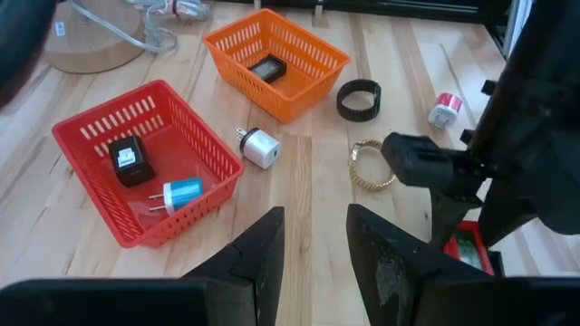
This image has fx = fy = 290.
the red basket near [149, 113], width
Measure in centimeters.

Around 11.3 cm, I'd say.

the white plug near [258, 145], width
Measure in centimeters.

Around 4.7 cm, I'd say.

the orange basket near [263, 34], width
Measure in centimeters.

Around 15.5 cm, I'd say.

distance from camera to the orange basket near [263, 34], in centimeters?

41.9 cm.

